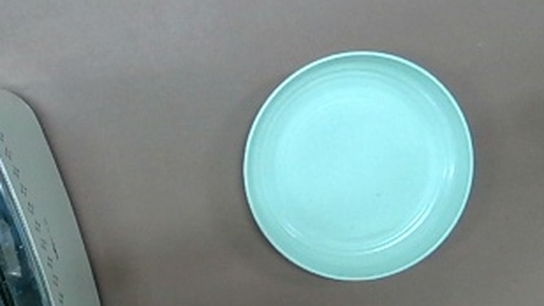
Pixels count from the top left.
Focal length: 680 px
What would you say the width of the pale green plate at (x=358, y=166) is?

19.7 centimeters

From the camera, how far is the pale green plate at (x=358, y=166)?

60.2 centimeters

